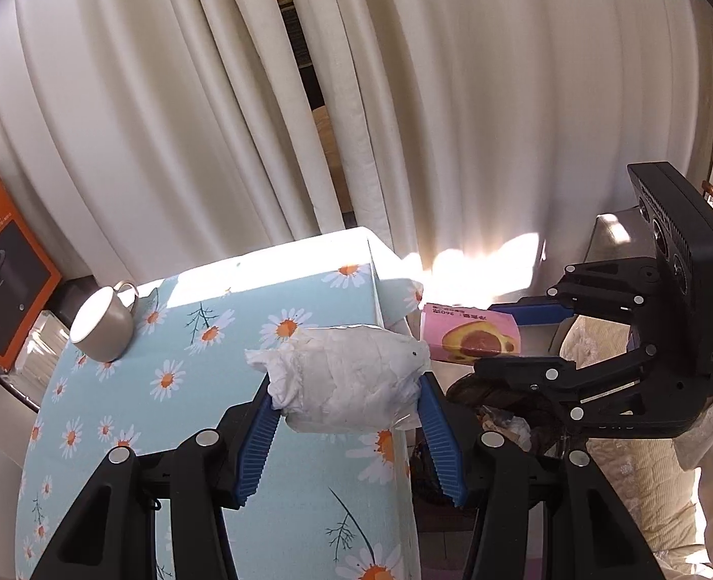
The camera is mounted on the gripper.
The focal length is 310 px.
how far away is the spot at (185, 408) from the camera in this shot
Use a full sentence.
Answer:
The camera sees the spot at (185, 408) at a depth of 264 millimeters.
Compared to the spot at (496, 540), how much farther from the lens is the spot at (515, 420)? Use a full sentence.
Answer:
The spot at (515, 420) is farther from the camera than the spot at (496, 540) by 471 millimeters.
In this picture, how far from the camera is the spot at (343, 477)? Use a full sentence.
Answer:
The distance from the camera to the spot at (343, 477) is 197 millimeters.
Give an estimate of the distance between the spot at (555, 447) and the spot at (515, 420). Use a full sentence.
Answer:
The distance from the spot at (555, 447) to the spot at (515, 420) is 117 millimeters.
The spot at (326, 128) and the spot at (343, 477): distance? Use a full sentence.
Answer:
As the crow flies, the spot at (326, 128) to the spot at (343, 477) is 693 millimeters.
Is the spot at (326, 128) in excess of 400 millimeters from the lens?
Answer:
yep
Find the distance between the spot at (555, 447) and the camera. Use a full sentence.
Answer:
The camera is separated from the spot at (555, 447) by 399 millimeters.
